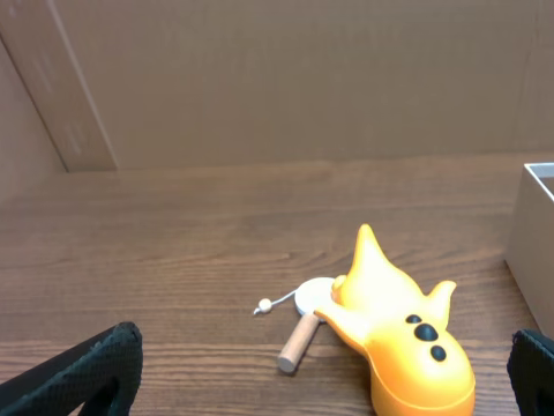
> Looking down from my wrist, is the yellow plastic whale-shaped toy off to my left? (yes/no)
no
> Along the direction of approach, how far does the yellow plastic whale-shaped toy lie ahead of the tips? (in cm)
11.6
